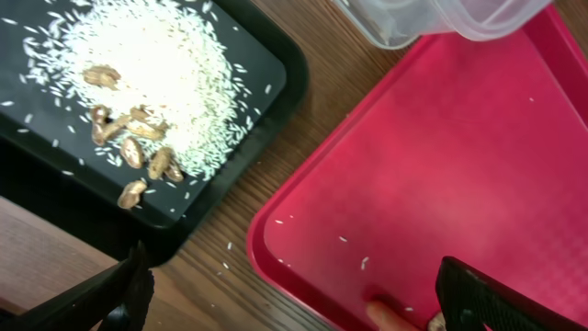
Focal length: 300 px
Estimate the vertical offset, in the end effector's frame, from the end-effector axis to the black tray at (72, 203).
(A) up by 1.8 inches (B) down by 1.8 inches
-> B
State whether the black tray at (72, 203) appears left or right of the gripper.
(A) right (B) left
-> B
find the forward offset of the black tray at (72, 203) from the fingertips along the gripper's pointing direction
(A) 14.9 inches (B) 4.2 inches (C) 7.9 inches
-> B
